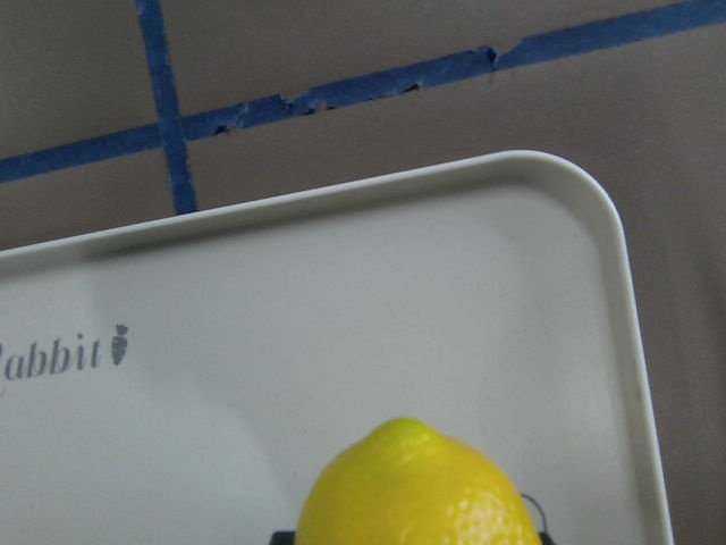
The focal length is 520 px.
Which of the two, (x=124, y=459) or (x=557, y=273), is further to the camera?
(x=124, y=459)

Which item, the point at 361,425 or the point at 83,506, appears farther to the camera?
the point at 83,506

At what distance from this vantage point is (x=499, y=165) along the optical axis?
0.183 metres

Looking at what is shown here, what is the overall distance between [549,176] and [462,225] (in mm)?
34

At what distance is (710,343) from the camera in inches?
7.21

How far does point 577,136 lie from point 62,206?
20.6 centimetres

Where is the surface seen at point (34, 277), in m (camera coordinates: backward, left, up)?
(-0.222, 0.140, -0.003)

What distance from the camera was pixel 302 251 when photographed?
8.00 inches

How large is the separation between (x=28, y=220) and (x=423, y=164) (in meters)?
0.168

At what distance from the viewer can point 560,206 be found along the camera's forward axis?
0.186 meters

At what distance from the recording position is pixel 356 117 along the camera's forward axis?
0.199 metres

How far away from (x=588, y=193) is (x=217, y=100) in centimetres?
14.3

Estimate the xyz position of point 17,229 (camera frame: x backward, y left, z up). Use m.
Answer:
(-0.224, 0.149, 0.018)

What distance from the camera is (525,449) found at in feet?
0.633

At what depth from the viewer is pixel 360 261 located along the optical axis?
200 mm

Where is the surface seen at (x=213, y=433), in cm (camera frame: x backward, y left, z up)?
(-21.2, 6.1, -6.6)

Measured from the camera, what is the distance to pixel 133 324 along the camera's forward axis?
0.216 meters

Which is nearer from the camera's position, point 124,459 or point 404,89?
point 404,89

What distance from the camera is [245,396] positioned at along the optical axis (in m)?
0.210

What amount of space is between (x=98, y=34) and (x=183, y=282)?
0.353ft

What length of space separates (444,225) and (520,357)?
0.056m
